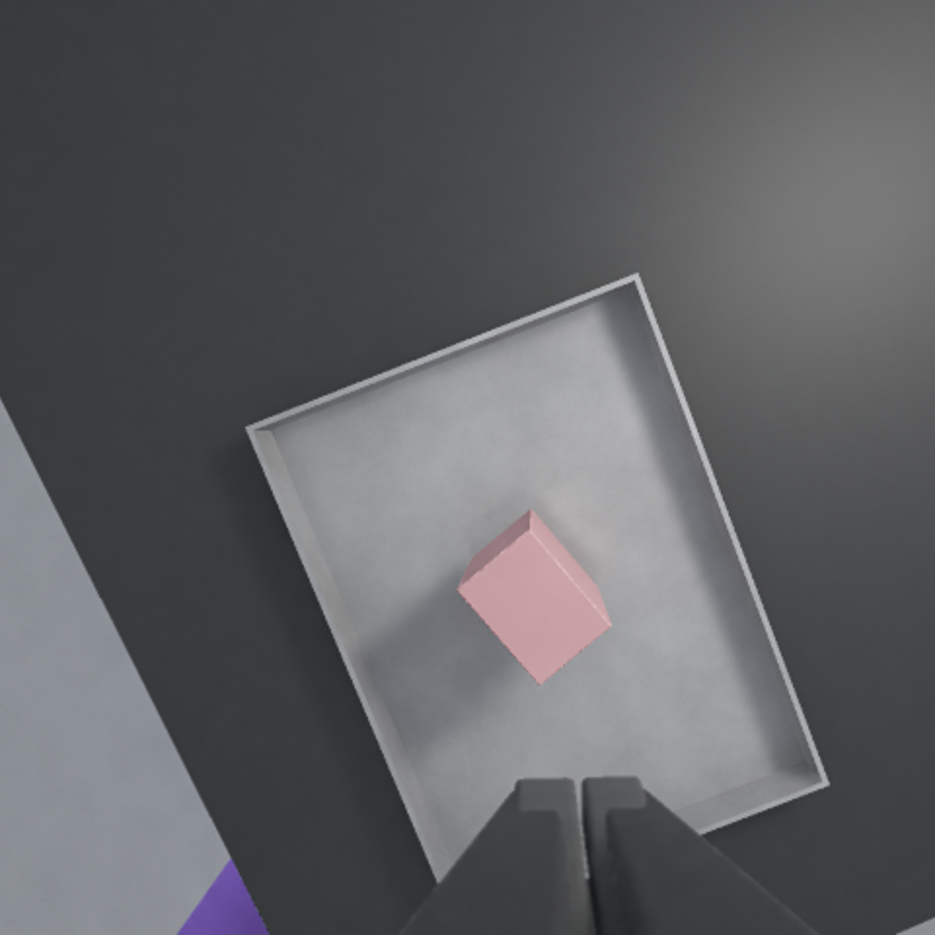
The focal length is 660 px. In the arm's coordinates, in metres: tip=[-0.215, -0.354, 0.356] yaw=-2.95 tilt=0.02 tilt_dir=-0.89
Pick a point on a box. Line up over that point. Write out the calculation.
Box: at (534, 597)
Where the gripper would land: (546, 509)
Offset right in the image ~ -0.006 m
Offset up in the image ~ -0.033 m
Image right, in the arm's axes = (cos(yaw), sin(yaw)) = (cos(-2.95), sin(-2.95)) = (-0.982, -0.190)
Image up, in the arm's axes = (-sin(yaw), cos(yaw)) = (0.190, -0.982)
Move = offset right * image right + offset up * image up = -0.006 * (-0.982, -0.190) + (-0.033) * (0.190, -0.982) = (0.000, 0.034) m
New position = tip + move = (-0.215, -0.354) + (0.000, 0.034) = (-0.215, -0.320) m
Distance to move = sqrt(0.000**2 + 0.034**2) = 0.034 m
Lined up before moving (within 0.02 m)? 0.034 >= 0.02, so no
